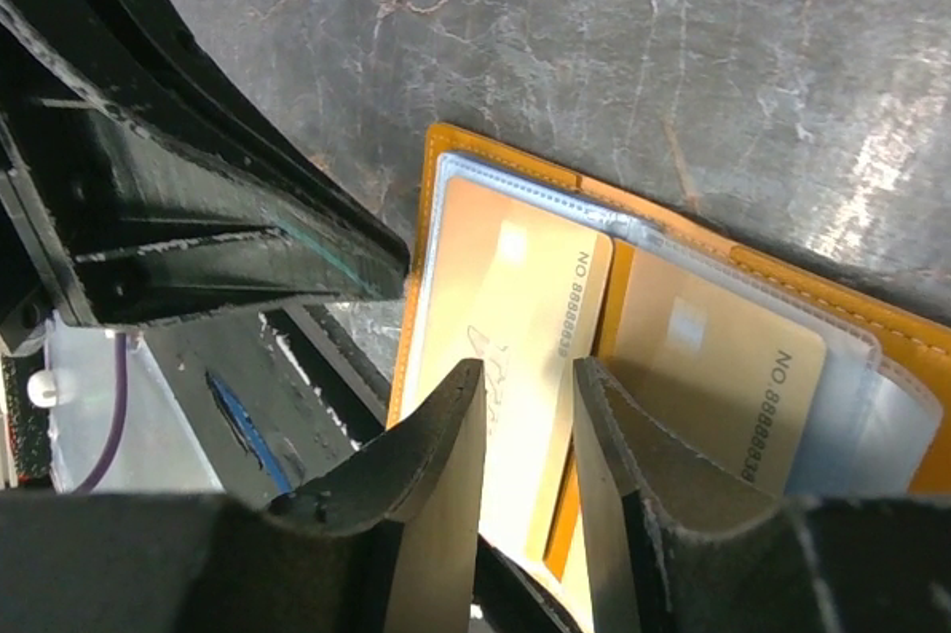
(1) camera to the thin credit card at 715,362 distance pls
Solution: 128 mm
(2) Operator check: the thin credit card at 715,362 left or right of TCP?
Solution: right
